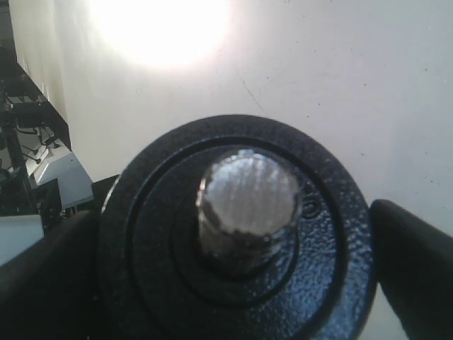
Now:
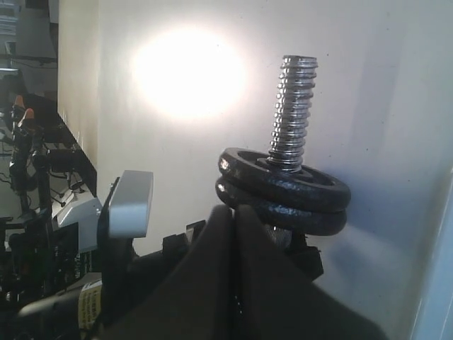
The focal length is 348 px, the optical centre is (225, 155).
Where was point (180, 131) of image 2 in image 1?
[155, 71]
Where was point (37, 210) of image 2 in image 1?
[10, 170]
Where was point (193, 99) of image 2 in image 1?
[167, 29]
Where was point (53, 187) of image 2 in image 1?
[25, 144]
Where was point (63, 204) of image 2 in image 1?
[38, 161]
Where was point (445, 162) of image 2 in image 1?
out of view
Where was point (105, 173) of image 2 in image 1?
[77, 125]
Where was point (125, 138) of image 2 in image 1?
[93, 85]
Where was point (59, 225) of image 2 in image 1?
[38, 183]
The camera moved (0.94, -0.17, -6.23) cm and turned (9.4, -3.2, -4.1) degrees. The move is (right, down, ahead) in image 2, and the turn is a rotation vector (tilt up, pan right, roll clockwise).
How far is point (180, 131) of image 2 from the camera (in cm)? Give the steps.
Same point in image 1: (155, 71)
Lens distortion: small
Corrected for the turn = (155, 71) rotated by (-9.4, 3.2, 4.1) degrees = (181, 126)
Shift in y = 126 - 131 = -5 px, too small to triangulate
Depth ≈ 51.2 cm
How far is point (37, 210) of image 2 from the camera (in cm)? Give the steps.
Same point in image 1: (10, 170)
Lens distortion: small
Corrected for the turn = (10, 170) rotated by (-9.4, 3.2, 4.1) degrees = (30, 212)
Shift in x = 30 - 37 = -7 px, too small to triangulate
Depth ≈ 156.6 cm
